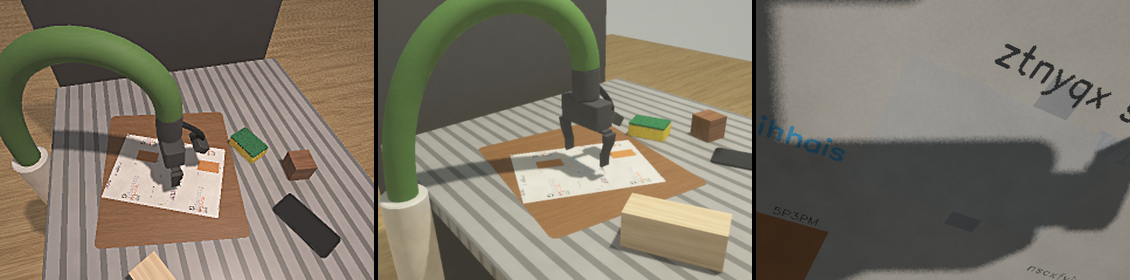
From the camera's point of view, how much farther is the surface at (1051, 150) than the surface at (815, 51)?
0.023 m.
distance camera the surface at (1079, 169)
0.117 m.
Determine the distance from the surface at (1079, 169) to the surface at (899, 231).
0.059 m.
Tell me how far into the scene the surface at (995, 88) sits, measured from the camera.
0.099 m.
What distance is the surface at (977, 134) from the camera at?
0.107 m.
Need to know the nearer one: the surface at (1055, 127) or the surface at (899, 231).
The surface at (1055, 127).
What is the direct line distance between the surface at (1051, 150) and the surface at (977, 134)?
0.022 m.
